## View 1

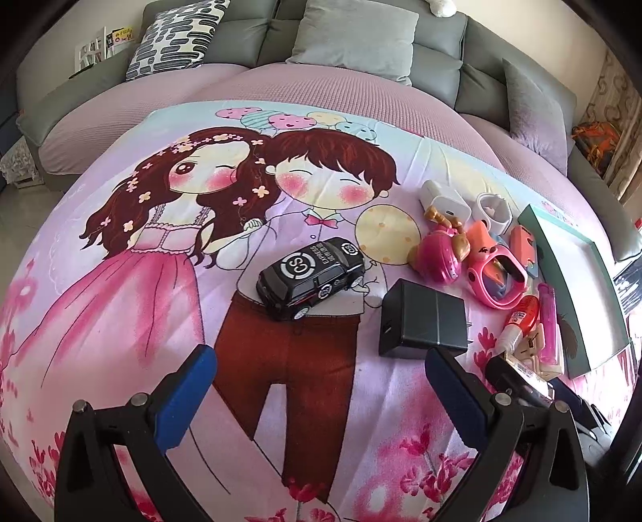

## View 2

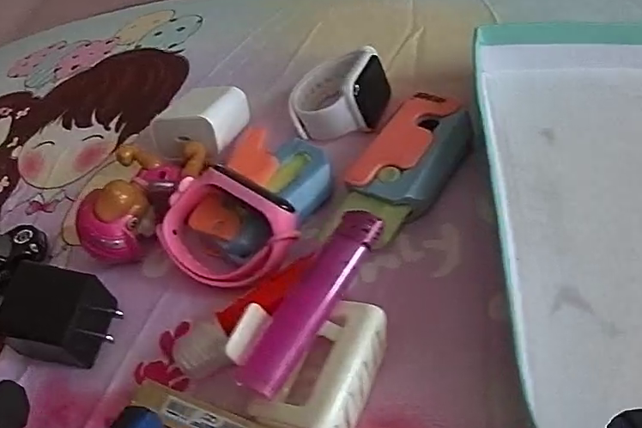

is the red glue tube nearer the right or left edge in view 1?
right
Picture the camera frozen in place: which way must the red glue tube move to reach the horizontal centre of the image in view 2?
right
